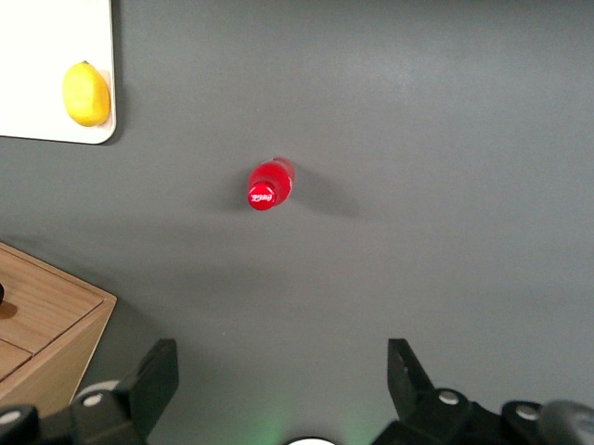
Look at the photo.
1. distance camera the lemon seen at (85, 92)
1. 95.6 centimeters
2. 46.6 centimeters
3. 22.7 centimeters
2. 46.6 centimeters
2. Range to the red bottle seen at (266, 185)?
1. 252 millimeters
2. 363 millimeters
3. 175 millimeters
2. 363 millimeters
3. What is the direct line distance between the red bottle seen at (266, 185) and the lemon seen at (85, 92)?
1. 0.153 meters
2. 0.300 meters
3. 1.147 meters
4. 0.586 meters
2. 0.300 meters
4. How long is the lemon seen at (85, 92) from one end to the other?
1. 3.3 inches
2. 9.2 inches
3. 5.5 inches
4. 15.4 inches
1. 3.3 inches
